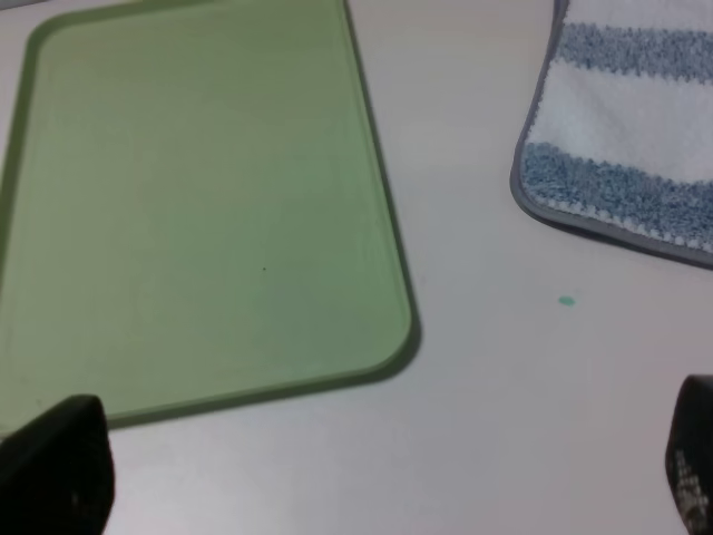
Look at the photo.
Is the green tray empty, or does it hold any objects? The green tray is empty.
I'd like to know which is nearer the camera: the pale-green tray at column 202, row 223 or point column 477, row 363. point column 477, row 363
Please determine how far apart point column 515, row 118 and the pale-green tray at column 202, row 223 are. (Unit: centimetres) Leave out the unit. 23.3
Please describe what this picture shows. The picture shows a pale surface with a green rectangular tray on the left, a blue-and-white striped cloth with a grey edge at the upper right, a small green mark on the surface, and dark gripper fingers at the lower left and right edges.
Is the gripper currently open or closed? The gripper is open, with its two dark fingers set wide apart.
